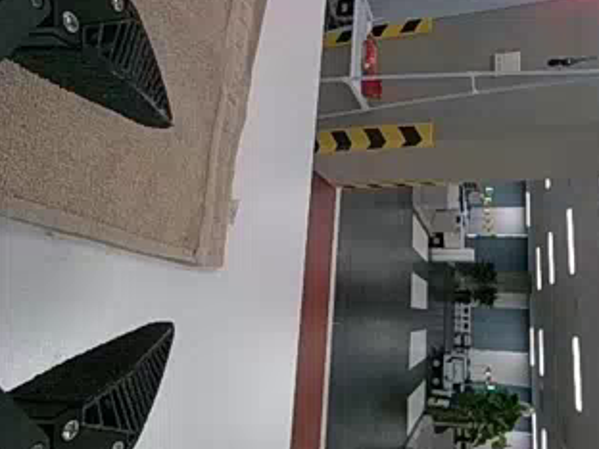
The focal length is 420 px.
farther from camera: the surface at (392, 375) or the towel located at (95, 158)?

The surface at (392, 375)

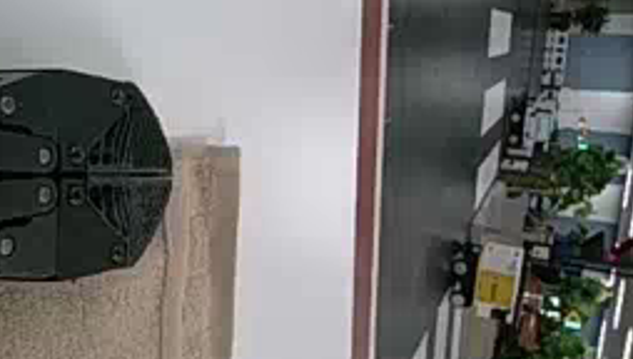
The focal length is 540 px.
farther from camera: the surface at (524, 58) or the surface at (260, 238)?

The surface at (524, 58)

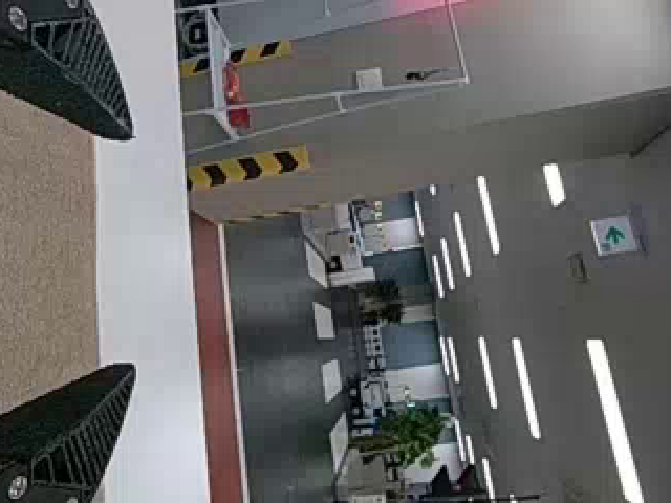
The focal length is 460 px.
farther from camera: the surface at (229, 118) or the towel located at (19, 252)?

The surface at (229, 118)

